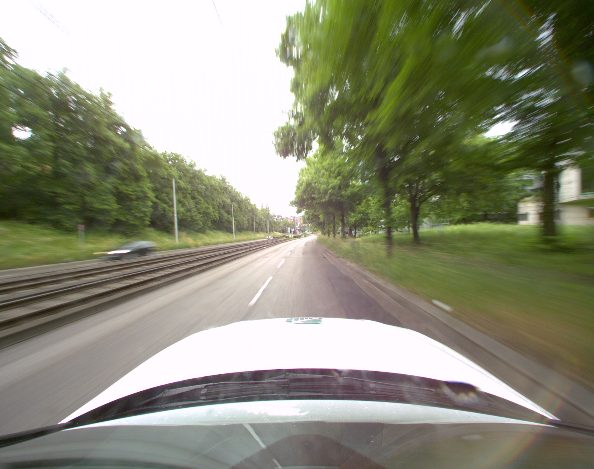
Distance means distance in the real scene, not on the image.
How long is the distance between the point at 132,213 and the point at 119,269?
21.1m

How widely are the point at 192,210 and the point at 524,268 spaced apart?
49.0 metres

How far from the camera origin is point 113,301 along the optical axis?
5042mm

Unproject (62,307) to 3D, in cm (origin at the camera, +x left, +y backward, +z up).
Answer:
(518, -482, -159)

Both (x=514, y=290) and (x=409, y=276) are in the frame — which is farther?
(x=409, y=276)

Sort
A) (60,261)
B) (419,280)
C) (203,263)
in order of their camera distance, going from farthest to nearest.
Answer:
1. (60,261)
2. (203,263)
3. (419,280)

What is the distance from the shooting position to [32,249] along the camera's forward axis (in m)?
16.4

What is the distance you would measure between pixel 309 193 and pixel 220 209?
1990 inches

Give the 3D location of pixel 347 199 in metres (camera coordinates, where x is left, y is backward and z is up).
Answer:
(-3.47, -16.77, 2.50)

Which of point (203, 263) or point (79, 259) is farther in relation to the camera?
point (79, 259)

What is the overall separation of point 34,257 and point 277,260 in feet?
58.1

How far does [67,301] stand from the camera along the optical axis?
234 inches

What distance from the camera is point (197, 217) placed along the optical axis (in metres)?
45.1

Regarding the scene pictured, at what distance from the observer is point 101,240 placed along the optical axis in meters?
23.1

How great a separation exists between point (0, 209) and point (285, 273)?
115 ft

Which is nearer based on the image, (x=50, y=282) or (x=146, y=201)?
(x=50, y=282)

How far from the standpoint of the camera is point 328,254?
670 inches

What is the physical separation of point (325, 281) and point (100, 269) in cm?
1177

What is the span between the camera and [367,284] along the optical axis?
22.4 feet

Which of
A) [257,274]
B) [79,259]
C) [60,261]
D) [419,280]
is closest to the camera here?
[419,280]

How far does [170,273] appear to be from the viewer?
1015 cm

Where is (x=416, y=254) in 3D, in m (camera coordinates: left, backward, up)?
(-3.54, -6.86, -0.66)

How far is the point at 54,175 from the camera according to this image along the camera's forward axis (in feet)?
67.5
